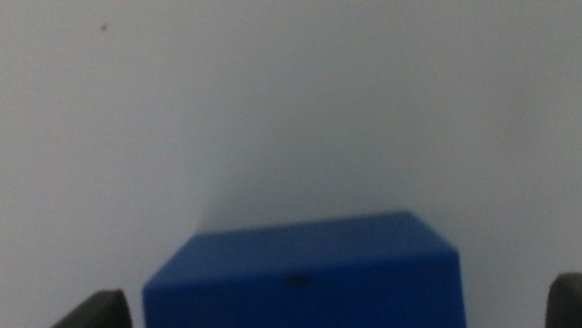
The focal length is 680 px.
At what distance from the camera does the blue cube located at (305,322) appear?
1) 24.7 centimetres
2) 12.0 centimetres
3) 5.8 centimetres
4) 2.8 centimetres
2
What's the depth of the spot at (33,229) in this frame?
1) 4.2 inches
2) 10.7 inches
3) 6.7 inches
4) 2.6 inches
3
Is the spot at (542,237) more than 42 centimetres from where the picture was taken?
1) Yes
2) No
2
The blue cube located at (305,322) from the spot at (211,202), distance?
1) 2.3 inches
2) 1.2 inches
1
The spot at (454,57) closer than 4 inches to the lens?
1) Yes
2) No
2
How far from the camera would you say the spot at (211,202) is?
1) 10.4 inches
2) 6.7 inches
2
